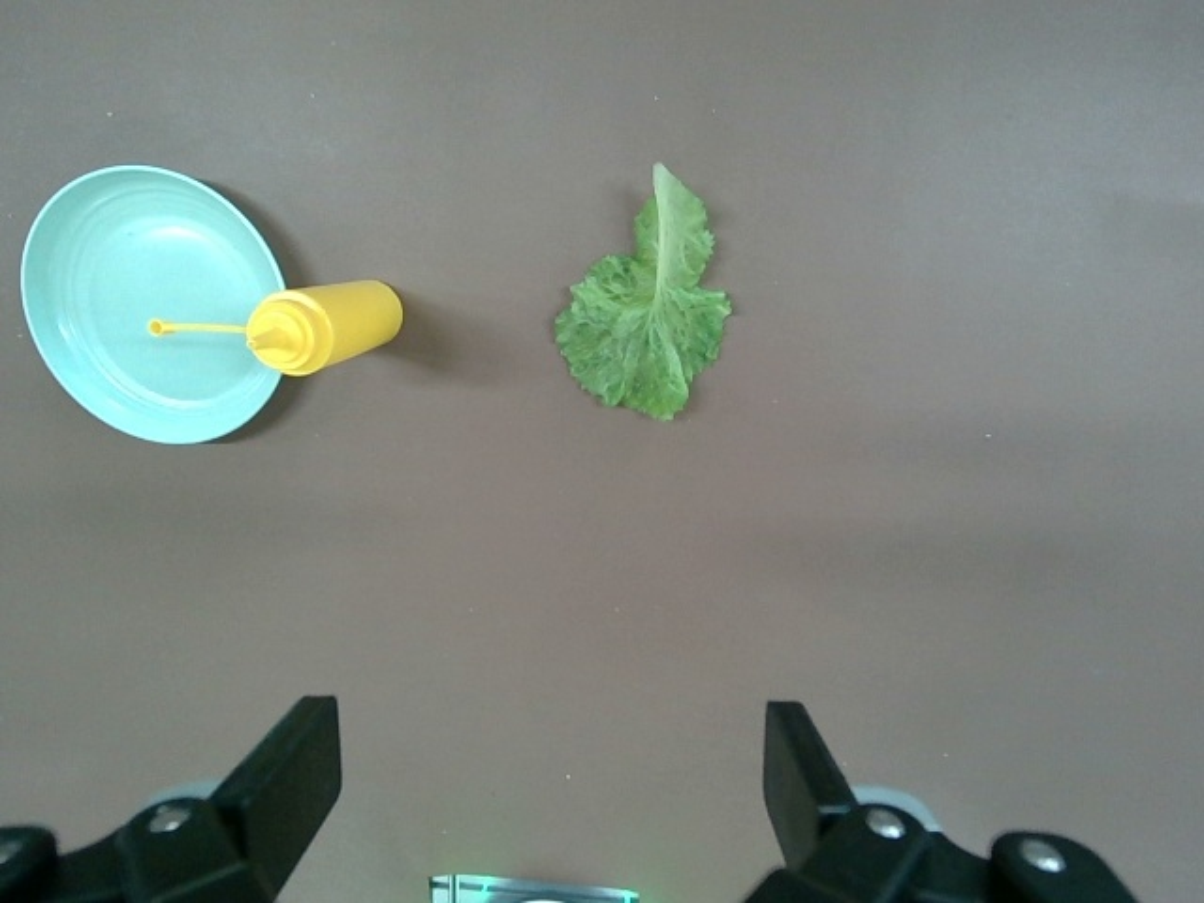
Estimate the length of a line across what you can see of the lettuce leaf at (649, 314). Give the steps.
Actual span ~ 14.3 cm
Opposite edges: (595, 396), (708, 229)
Span in the image = sqrt((708 - 595)**2 + (396 - 229)**2) = 202 px
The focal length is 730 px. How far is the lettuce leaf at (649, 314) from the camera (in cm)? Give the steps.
Distance from the camera = focal length * actual span / span in the image = 730 * 14.3 / 202 = 51.7 cm
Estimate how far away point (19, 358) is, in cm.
56.5
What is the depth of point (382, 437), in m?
0.568
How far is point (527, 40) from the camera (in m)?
0.486
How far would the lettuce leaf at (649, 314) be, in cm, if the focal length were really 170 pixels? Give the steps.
Distance from the camera = focal length * actual span / span in the image = 170 * 14.3 / 202 = 12.0 cm
